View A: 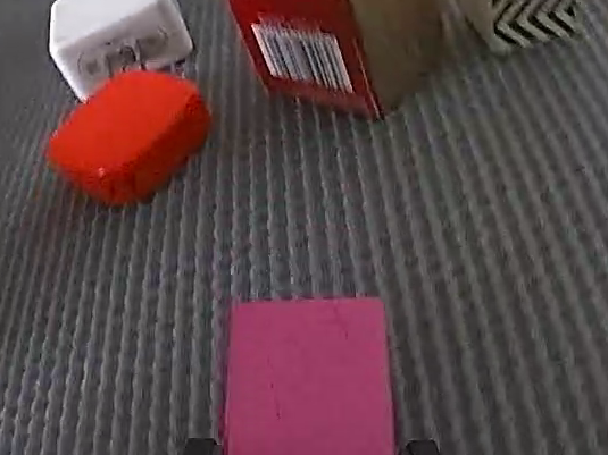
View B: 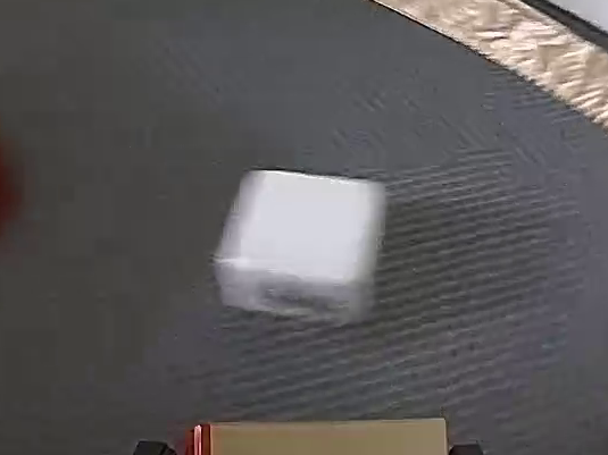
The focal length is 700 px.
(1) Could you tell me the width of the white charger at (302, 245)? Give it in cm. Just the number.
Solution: 5.9
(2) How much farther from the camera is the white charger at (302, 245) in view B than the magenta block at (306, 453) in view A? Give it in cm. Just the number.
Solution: 13.7
